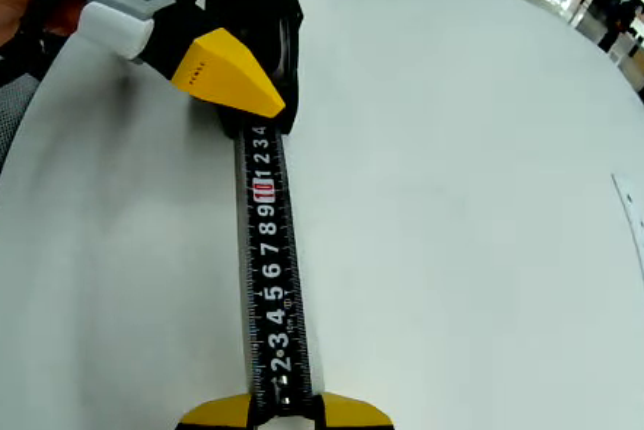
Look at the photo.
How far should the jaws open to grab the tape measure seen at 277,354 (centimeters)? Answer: 2.2 cm.
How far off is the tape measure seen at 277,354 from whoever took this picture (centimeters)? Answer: 11.1 cm.
